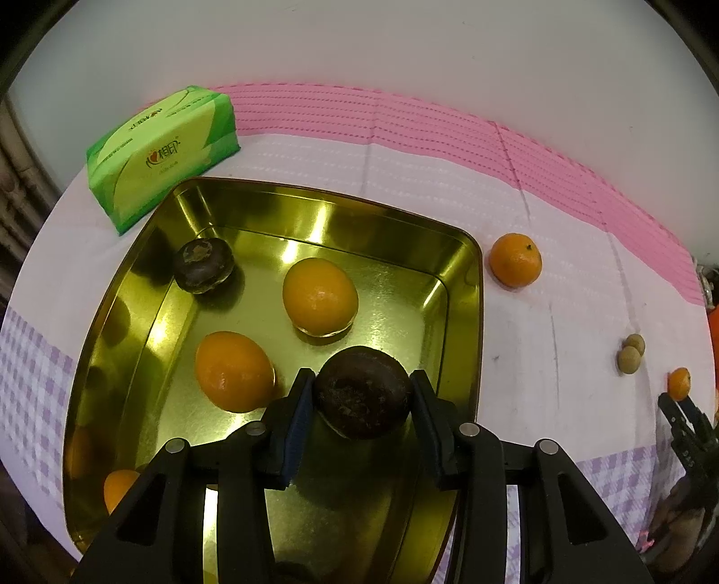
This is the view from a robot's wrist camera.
Q: For my depth test, please say which of the point at 520,342 and the point at 291,152 is the farther object.
A: I think the point at 291,152.
Q: Answer this for the image: the point at 441,527 closer to the camera than the point at 577,188?
A: yes
Q: Who's closer to the camera, the point at 122,311 or the point at 486,179?
A: The closer one is the point at 122,311.
